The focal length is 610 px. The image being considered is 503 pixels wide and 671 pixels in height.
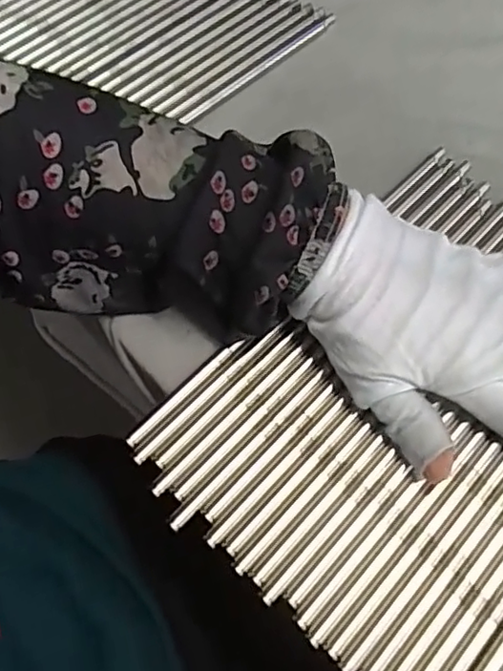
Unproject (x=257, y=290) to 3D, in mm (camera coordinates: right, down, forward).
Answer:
(3, -18, 243)

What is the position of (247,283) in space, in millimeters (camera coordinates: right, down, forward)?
(-1, -21, 244)

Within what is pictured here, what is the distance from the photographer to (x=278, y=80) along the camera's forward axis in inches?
14.24

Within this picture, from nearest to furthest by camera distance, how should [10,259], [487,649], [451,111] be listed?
[487,649]
[10,259]
[451,111]

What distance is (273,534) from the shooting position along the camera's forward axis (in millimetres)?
258

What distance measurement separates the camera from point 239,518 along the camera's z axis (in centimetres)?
26.1

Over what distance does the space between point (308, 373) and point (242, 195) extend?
0.09 m

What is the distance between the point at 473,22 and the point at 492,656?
36.3 cm

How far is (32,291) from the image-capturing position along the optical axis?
282 millimetres

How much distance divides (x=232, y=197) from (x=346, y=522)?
0.14 m

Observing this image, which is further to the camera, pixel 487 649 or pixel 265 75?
pixel 265 75

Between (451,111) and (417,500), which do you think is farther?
(451,111)

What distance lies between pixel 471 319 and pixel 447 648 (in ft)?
0.43

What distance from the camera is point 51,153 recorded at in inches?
9.20

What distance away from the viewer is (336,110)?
35.0cm

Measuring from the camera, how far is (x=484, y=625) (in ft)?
0.79

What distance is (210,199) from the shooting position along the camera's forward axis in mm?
243

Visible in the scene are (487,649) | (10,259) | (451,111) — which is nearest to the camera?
(487,649)

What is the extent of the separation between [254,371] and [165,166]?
101mm

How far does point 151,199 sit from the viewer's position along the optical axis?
0.24 m

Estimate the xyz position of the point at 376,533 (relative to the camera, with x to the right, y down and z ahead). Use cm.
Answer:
(5.3, 8.2, 25.5)

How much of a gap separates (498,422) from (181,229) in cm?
15.6

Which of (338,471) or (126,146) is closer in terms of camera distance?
(126,146)
